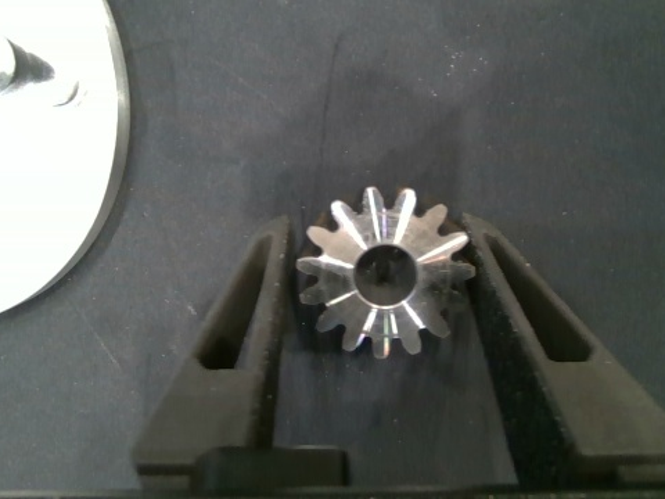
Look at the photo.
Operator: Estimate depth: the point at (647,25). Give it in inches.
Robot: I'd say 4.6 in.
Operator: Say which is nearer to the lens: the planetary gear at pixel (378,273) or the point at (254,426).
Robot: The point at (254,426) is closest.
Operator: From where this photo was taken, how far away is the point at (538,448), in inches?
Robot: I'd say 2.9 in.
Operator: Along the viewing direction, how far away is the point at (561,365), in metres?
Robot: I'd estimate 0.075 m.
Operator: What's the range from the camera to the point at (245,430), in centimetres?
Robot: It's about 6.6 cm away.
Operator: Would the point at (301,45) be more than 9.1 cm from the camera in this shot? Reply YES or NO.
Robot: YES.
